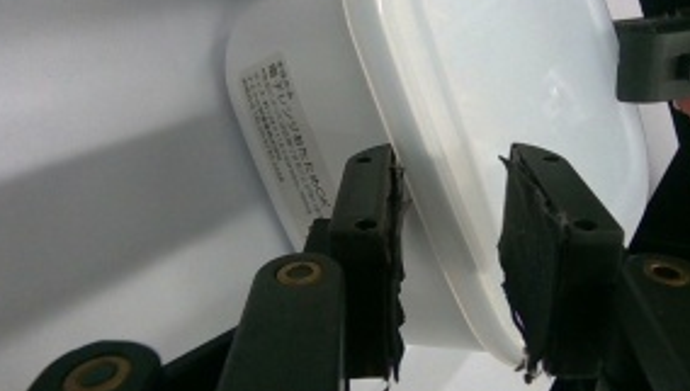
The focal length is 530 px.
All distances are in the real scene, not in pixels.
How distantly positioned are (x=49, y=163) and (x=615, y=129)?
0.157 meters

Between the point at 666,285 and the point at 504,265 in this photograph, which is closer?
the point at 666,285

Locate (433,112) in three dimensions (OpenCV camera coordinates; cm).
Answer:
(1.5, -1.4, 8.6)

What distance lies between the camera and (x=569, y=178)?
0.081 m

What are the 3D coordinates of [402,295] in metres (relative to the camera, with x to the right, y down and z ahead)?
(0.012, 0.020, 0.105)

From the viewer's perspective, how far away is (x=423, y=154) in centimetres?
8.5

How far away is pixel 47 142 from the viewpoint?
11.4cm

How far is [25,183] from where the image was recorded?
111 millimetres

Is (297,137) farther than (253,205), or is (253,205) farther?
(253,205)

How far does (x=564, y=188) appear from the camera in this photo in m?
0.079

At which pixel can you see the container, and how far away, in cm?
(472, 40), 9.8 cm

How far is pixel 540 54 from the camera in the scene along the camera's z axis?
12.5cm

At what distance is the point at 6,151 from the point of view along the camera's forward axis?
10.9 cm

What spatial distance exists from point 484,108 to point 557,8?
6.4 cm

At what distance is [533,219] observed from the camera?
0.259ft

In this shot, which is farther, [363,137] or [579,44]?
[579,44]

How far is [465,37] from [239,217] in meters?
0.075

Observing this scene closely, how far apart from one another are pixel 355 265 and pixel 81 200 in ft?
0.237
